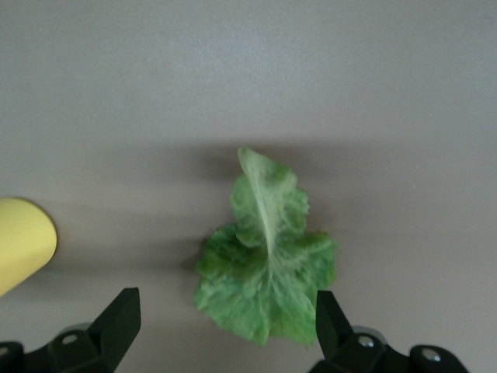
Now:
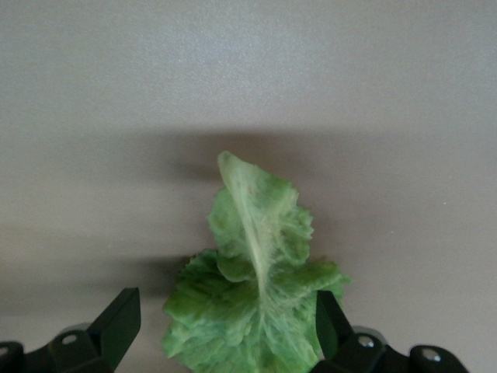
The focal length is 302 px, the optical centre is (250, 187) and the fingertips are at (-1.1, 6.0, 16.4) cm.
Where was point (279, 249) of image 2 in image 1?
[283, 221]
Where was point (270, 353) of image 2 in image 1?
[277, 307]
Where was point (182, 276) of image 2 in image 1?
[208, 244]
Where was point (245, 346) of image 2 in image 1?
[257, 300]
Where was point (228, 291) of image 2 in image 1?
[244, 255]
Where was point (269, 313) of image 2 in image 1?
[275, 272]
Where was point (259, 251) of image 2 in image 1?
[268, 221]
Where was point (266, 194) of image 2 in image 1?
[273, 177]
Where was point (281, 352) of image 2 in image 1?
[286, 304]
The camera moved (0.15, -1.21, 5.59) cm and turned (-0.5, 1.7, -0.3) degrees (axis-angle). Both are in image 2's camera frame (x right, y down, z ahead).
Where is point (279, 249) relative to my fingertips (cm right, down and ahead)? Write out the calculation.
Match in image 1: (283, 221)
Lens distortion: small
Without the rotation = (283, 221) rotated by (0.5, -1.7, 0.3) degrees = (274, 218)
Shift in y = 218 - 249 = -31 px
Pixels from centre = 218 - 187 = 31 px
Depth = (focal length * move down - pixels from centre * move ahead) / shift = (302 * (-1.21) - 31 * 5.59) / (-31) = (-365.42 - 173.29) / (-31) = -538.71 / (-31) = 17.4 cm
Right of the camera = (x - centre x) * depth / focal length = (279 - 250) * 17.4 / 302 = 1.7 cm
Down from the camera = (y - centre y) * depth / focal length = (249 - 187) * 17.4 / 302 = 3.6 cm
Offset = (right, down, depth) - fingertips = (1.7, 3.6, 17.4) - (-1.1, 6.0, 16.4) = (2.8, -2.4, 1.0) cm
Between the fingers? no
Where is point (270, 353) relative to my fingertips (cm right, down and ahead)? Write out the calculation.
Match in image 1: (277, 307)
Lens distortion: small
Without the rotation = (277, 307) rotated by (0.5, -1.7, 0.3) degrees = (267, 304)
Shift in y = 304 - 353 = -49 px
Pixels from centre = 304 - 187 = 117 px
Depth = (focal length * move down - pixels from centre * move ahead) / shift = (302 * (-1.21) - 117 * 5.59) / (-49) = (-365.42 - 654.03) / (-49) = -1019.45 / (-49) = 20.8 cm
Right of the camera = (x - centre x) * depth / focal length = (270 - 250) * 20.8 / 302 = 1.4 cm
Down from the camera = (y - centre y) * depth / focal length = (353 - 187) * 20.8 / 302 = 11.4 cm
Offset = (right, down, depth) - fingertips = (1.4, 11.4, 20.8) - (-1.1, 6.0, 16.4) = (2.5, 5.4, 4.4) cm
Between the fingers? no
